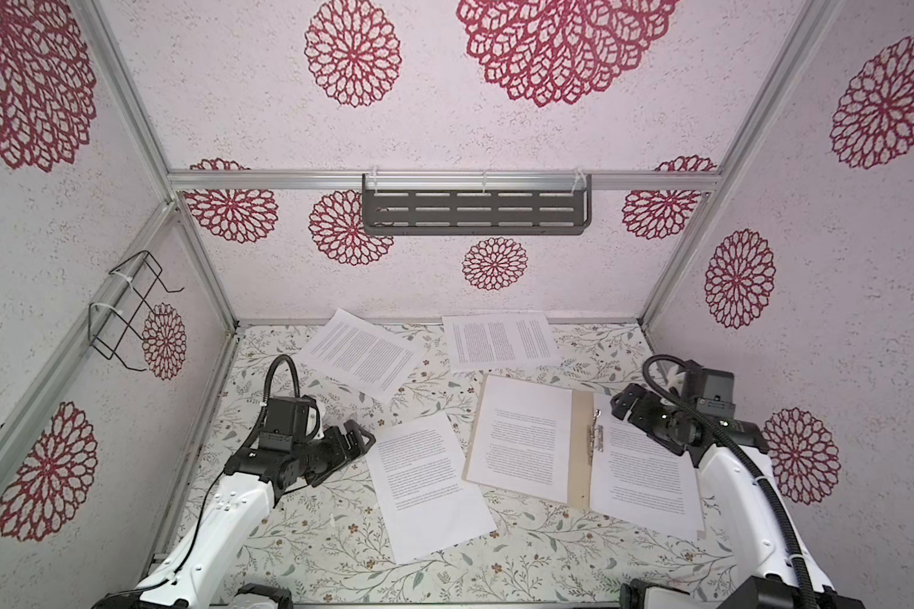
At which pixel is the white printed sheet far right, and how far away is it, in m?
(474, 341), 1.191 m
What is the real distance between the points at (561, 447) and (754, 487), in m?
0.496
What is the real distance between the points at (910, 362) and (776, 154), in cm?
45.9
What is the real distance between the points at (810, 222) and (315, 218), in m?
0.967
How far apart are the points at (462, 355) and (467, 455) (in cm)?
29.2
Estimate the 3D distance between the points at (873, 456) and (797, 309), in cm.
27.5
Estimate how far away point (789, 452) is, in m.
0.811
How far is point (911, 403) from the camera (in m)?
0.609
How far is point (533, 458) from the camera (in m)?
0.967
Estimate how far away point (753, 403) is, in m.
0.904
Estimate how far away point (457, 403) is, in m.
1.065
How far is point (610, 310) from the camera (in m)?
1.264
